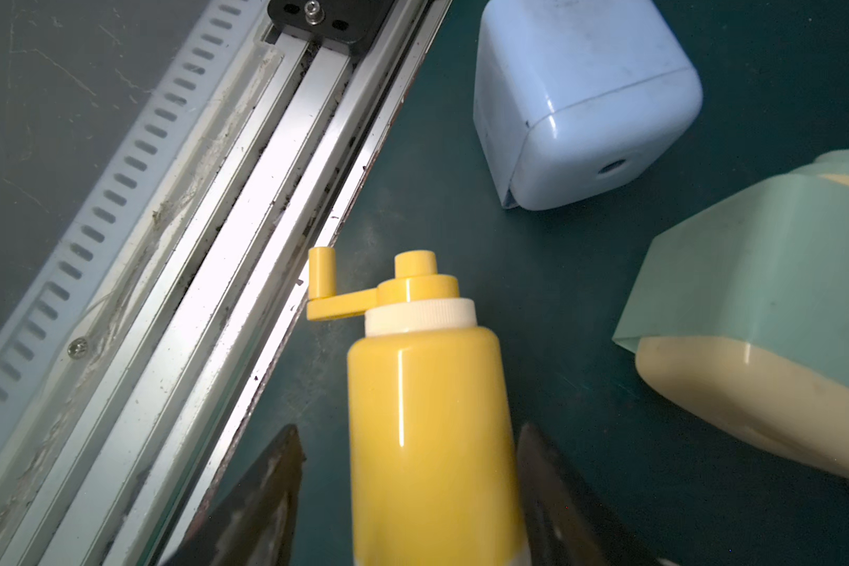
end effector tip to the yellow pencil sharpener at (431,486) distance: 0.5 inches.
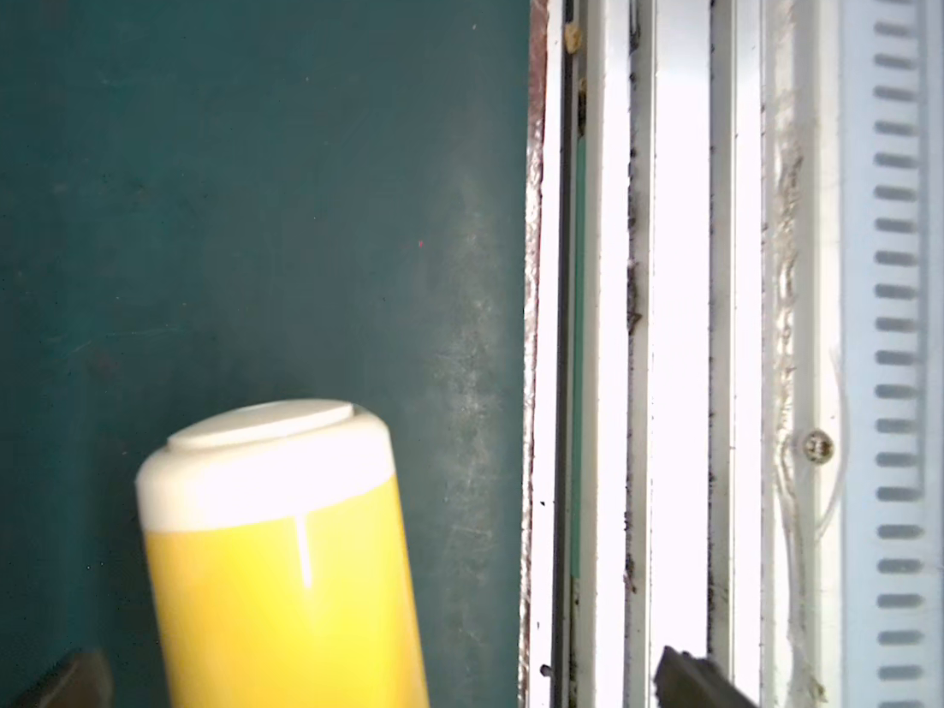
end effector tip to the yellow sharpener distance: 0.8 inches.
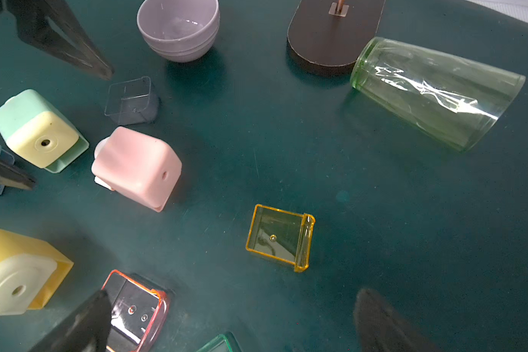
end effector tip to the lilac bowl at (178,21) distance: 15.9 inches.
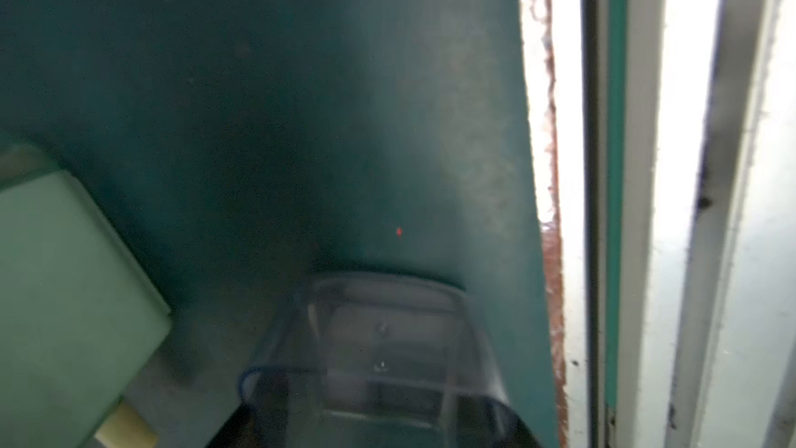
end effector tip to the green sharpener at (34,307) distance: 3.3 inches.
